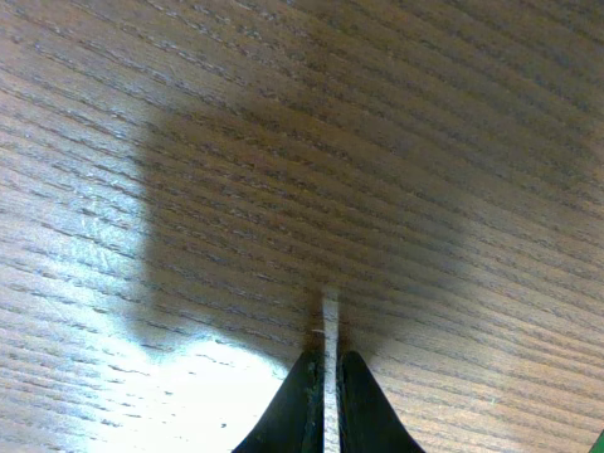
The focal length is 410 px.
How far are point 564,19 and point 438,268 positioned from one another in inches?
2.15

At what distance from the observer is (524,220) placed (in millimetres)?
87

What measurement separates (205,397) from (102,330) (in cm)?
2.7

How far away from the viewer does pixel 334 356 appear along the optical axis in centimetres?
9.5

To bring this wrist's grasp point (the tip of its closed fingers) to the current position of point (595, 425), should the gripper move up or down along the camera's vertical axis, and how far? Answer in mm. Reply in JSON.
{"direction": "down", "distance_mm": 24}

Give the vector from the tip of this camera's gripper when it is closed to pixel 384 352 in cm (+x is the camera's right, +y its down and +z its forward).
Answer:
(1.4, -0.4, 0.1)

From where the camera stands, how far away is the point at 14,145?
0.074 m

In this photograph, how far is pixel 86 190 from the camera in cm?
7.8

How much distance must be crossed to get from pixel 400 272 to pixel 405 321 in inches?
0.51

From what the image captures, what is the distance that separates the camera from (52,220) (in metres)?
0.079

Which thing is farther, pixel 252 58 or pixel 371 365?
pixel 371 365

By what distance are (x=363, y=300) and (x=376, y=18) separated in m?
0.057

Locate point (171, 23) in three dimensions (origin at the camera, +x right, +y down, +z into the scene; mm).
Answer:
(-22, -34, 70)

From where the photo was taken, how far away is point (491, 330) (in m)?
0.096

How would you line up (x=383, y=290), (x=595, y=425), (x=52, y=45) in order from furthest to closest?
(x=595, y=425) → (x=383, y=290) → (x=52, y=45)

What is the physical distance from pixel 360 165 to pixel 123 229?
0.155 ft

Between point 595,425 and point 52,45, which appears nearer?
point 52,45

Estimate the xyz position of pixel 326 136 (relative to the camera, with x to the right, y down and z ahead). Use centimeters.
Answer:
(0.5, -1.7, 7.8)

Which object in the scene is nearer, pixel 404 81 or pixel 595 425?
pixel 404 81

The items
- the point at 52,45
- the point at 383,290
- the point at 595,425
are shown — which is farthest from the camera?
the point at 595,425

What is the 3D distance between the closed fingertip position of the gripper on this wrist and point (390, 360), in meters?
0.016

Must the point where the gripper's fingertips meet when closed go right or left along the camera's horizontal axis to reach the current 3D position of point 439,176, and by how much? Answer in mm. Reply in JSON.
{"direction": "right", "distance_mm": 23}

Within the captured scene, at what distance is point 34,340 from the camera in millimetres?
87

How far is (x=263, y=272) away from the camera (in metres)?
0.086

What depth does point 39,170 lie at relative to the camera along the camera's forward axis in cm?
7.6

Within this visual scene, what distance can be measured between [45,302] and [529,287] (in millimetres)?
105

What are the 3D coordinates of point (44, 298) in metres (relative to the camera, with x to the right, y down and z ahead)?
(-0.051, 0.014, 0.084)
